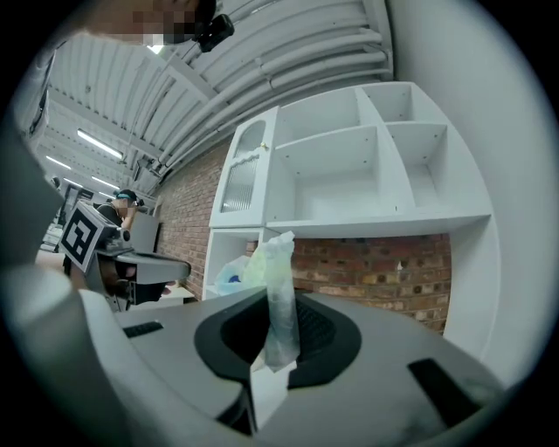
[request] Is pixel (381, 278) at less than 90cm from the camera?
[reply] Yes
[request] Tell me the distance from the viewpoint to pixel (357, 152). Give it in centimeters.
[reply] Approximately 45.0cm.
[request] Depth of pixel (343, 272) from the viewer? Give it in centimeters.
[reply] It's 54.6cm away.
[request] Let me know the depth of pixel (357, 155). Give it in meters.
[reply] It's 0.467m away.
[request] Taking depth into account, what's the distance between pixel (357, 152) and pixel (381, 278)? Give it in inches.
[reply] approx 21.3in
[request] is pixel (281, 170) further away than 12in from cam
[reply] Yes
